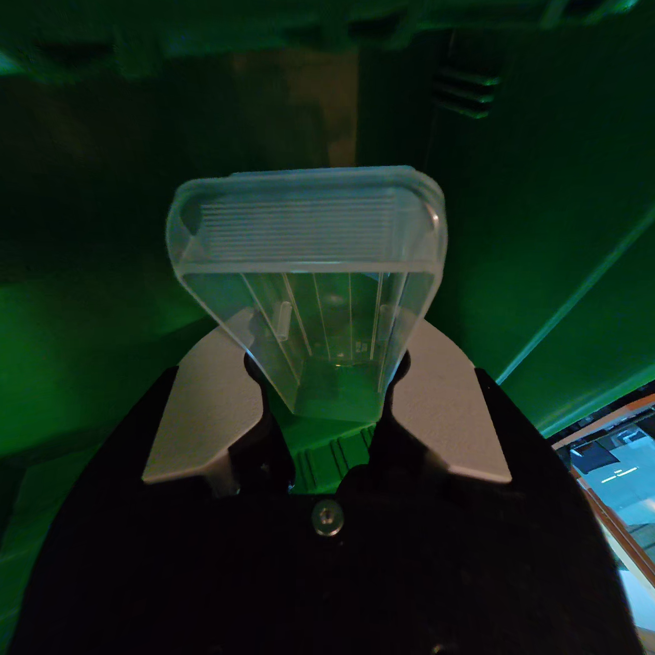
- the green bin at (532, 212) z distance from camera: 83 mm
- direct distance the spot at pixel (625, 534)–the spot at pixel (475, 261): 4767 mm
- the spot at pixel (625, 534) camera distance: 2932 mm
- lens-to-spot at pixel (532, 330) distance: 97 mm
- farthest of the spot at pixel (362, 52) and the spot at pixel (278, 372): the spot at pixel (278, 372)
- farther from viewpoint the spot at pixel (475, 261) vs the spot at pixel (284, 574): the spot at pixel (475, 261)
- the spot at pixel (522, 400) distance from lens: 114 mm
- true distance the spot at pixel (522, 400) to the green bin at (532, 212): 75 mm
